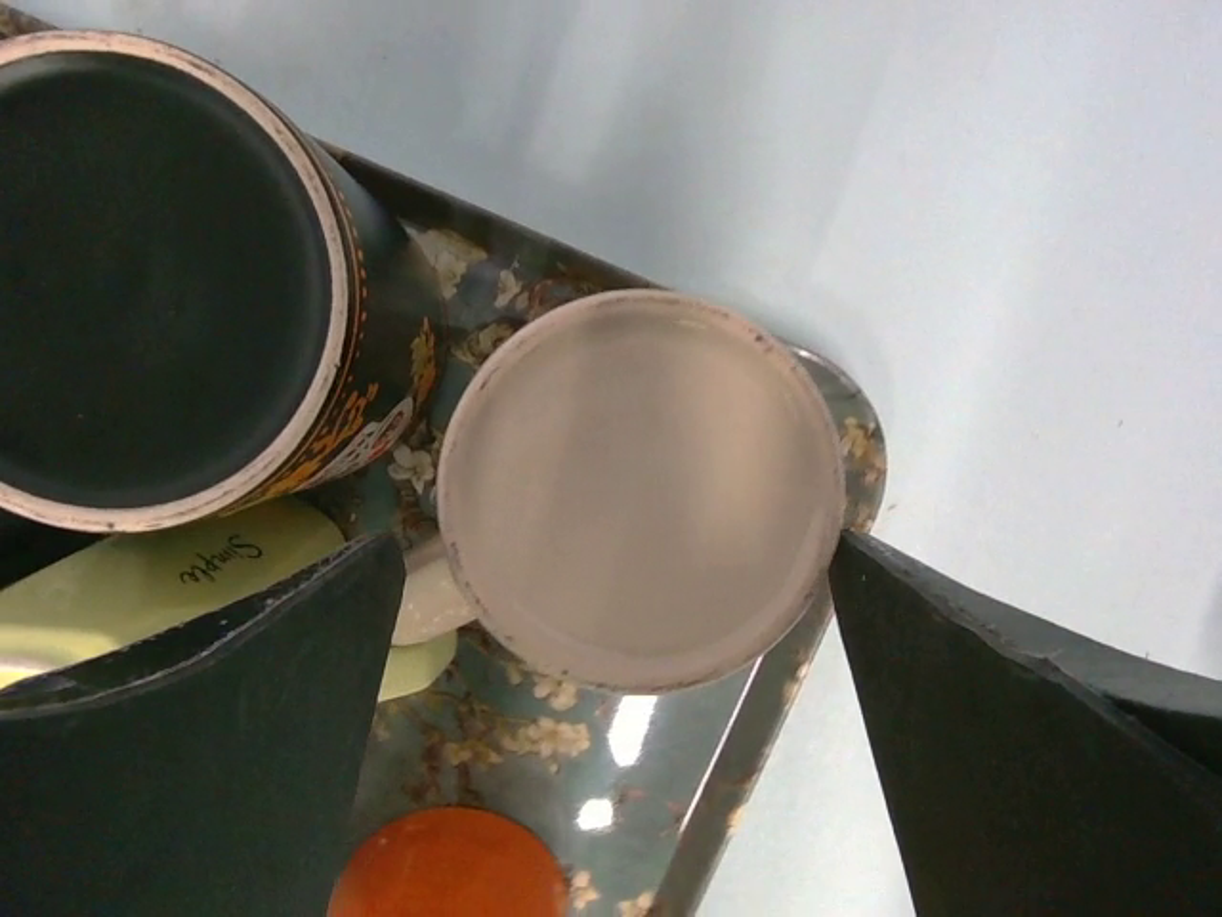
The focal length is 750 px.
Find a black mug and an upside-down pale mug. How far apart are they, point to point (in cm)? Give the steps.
Black mug: pixel (163, 268), depth: about 15.2 cm
Upside-down pale mug: pixel (640, 480), depth: about 13.9 cm
Gap in the image plane: about 10.7 cm
Depth gap = 15.2 - 13.9 = 1.3 cm
Total distance = sqrt(gap in the image plane^2 + depth gap^2) = sqrt(10.7^2 + 1.3^2) = 10.8 cm
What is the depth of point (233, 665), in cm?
8.5
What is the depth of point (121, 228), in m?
0.150
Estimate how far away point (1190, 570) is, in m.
0.289
